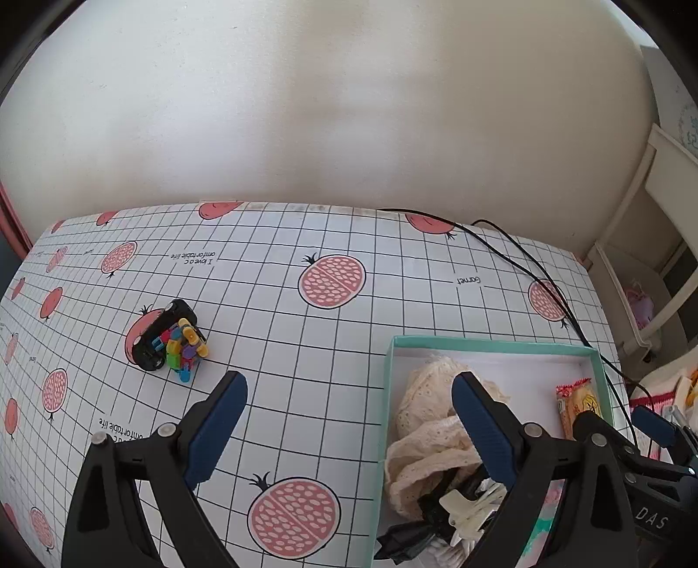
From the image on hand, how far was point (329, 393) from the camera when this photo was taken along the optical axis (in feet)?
0.653

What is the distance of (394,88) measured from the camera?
0.255 metres

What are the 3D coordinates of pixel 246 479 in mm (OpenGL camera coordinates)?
(-75, -131, -154)

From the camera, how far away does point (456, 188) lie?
35.5 centimetres

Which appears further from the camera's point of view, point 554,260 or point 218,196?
point 218,196

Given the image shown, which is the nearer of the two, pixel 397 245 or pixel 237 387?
pixel 237 387

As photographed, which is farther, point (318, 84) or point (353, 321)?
point (318, 84)

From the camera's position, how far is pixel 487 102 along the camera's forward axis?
240 millimetres

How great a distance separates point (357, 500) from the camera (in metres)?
0.151

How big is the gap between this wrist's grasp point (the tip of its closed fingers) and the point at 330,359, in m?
0.088

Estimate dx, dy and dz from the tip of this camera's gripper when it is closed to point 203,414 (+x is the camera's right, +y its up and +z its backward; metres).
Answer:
(-0.048, -0.003, 0.056)

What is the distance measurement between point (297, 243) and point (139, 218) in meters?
0.302

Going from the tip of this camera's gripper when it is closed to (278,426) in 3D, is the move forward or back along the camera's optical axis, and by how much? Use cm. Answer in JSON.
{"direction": "forward", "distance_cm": 5.1}

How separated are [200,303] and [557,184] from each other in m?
0.519

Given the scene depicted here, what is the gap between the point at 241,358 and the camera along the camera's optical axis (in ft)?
0.696

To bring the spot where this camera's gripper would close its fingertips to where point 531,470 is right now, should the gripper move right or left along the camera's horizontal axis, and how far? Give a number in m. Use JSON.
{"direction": "right", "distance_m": 0.048}

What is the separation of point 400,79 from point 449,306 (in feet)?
0.920

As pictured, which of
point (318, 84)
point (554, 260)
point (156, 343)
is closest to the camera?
point (156, 343)

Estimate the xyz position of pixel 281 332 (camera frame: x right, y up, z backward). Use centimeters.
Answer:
(-5.9, -2.7, -22.9)

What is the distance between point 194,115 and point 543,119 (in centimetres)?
51.0

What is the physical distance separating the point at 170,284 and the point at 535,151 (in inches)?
20.18

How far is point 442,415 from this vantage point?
15.3 cm

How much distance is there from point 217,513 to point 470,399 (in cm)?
19.3

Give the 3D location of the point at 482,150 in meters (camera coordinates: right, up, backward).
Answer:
(0.187, 0.210, -0.298)

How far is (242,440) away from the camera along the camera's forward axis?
17.2 cm

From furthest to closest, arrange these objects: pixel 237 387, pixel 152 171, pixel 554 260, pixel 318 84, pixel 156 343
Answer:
pixel 152 171 > pixel 554 260 > pixel 318 84 > pixel 156 343 > pixel 237 387

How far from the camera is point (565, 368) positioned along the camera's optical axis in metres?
0.202
